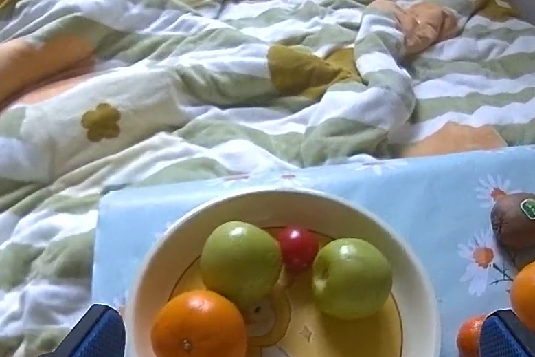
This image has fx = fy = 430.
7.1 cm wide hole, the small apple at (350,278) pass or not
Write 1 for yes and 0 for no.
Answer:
1
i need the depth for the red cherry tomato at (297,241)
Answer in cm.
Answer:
29.1 cm.
